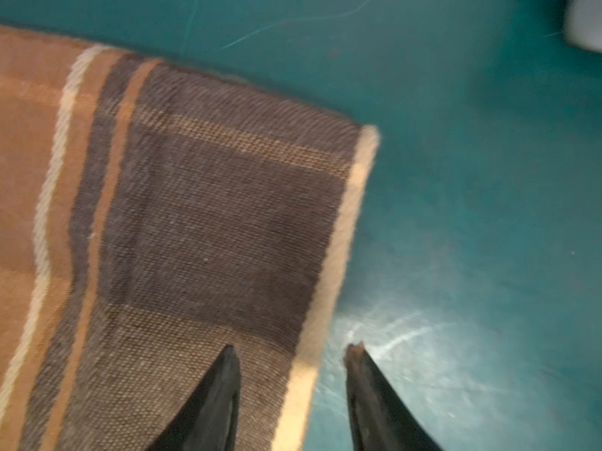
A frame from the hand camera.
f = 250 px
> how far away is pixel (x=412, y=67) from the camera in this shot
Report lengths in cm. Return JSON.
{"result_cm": 14.0}
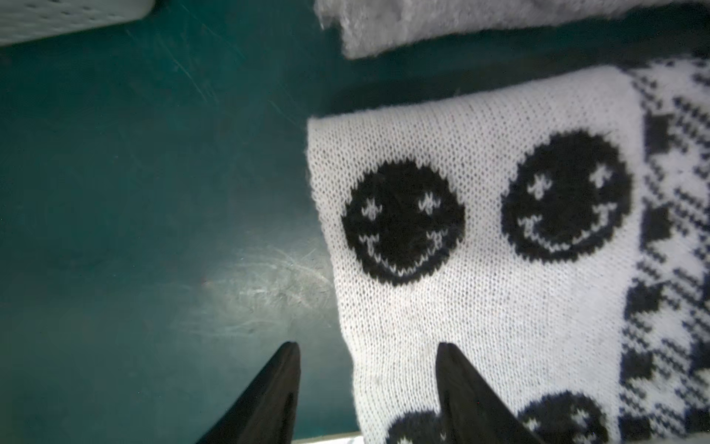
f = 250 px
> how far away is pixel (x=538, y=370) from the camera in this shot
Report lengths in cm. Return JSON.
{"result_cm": 15.3}
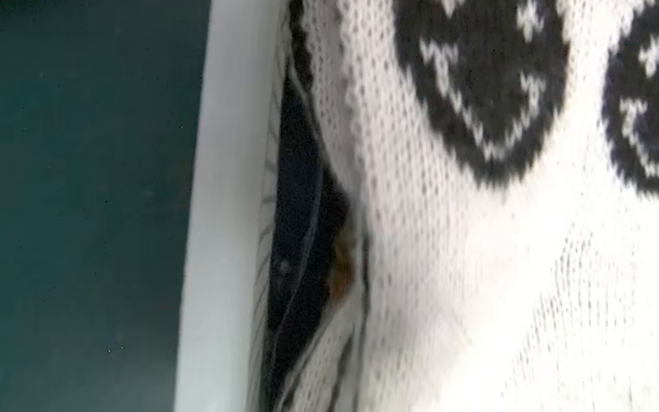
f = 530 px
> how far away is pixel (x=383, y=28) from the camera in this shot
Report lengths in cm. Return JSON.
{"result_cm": 12.1}
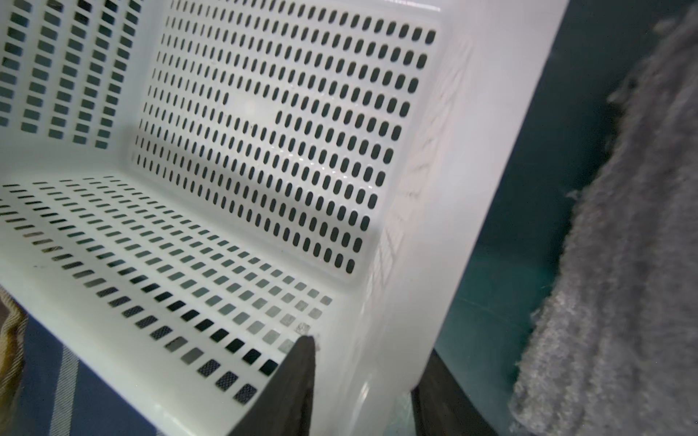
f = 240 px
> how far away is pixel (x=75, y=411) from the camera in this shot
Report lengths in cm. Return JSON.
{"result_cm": 27.8}
